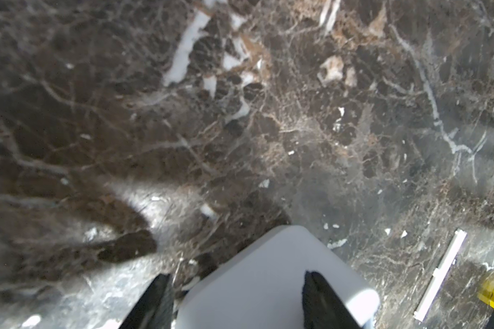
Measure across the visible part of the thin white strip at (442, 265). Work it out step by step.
Actual size ≈ 9.6 cm
Opposite edges: (416, 319), (461, 230)
Size in pixels = √((461 - 416)² + (319 - 230)²) = 100 px
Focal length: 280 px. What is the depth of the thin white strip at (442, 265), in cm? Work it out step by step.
Distance from the camera = focal length · actual size / size in pixels = 280 · 9.6 / 100 = 26.9 cm
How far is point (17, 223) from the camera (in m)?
0.08
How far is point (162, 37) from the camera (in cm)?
8.8
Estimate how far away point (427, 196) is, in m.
0.22
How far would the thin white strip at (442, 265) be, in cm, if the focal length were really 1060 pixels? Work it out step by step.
Distance from the camera = focal length · actual size / size in pixels = 1060 · 9.6 / 100 = 101.8 cm
